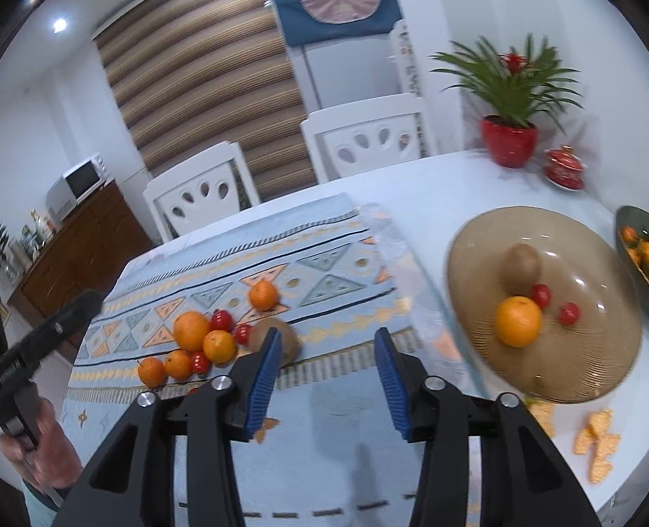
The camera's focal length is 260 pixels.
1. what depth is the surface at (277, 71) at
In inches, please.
around 54.0 in
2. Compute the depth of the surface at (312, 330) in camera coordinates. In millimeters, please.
around 311 mm
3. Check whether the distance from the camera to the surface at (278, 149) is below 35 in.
no
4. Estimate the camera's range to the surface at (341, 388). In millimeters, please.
around 246 mm
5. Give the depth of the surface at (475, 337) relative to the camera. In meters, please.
around 0.240 m
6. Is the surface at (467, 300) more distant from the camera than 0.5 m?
no
